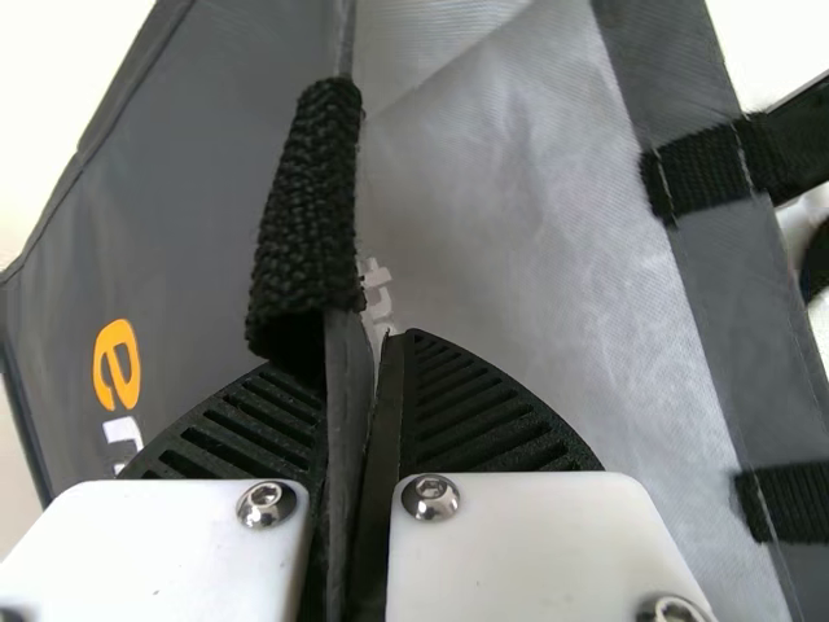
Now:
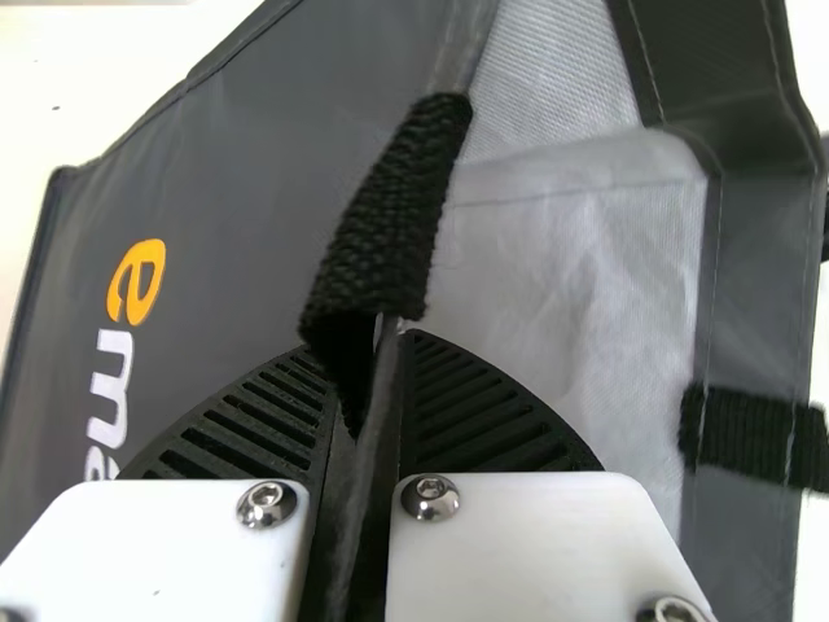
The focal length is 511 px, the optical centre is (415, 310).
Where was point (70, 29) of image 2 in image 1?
out of view
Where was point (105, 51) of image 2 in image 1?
out of view
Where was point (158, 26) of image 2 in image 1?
out of view
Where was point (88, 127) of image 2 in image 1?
out of view
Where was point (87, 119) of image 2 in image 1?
out of view
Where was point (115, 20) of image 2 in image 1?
out of view
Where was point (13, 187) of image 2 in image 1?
out of view
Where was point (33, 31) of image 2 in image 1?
out of view
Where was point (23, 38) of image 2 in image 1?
out of view
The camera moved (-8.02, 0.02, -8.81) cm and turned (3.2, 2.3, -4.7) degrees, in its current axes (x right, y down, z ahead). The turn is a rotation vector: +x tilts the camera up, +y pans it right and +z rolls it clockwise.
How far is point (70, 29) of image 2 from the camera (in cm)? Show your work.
Match in image 1: out of view, so can't triangulate
Depth ≈ 55.5 cm
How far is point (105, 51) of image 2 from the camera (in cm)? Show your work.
Match in image 1: out of view, so can't triangulate
Depth ≈ 56.9 cm
